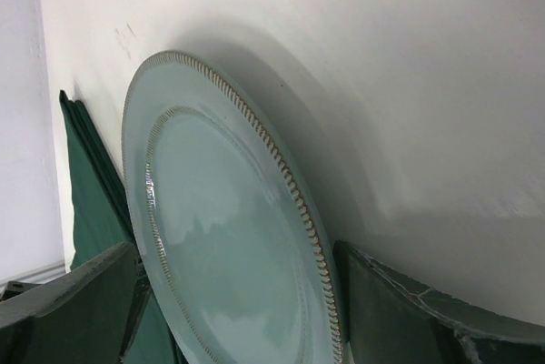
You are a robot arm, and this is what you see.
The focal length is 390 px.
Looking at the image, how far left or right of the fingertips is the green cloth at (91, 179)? 16.0 cm left, more or less.
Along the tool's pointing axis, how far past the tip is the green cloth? About 21.3 cm, forward only.
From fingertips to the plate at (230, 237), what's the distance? About 5.7 cm from the plate.
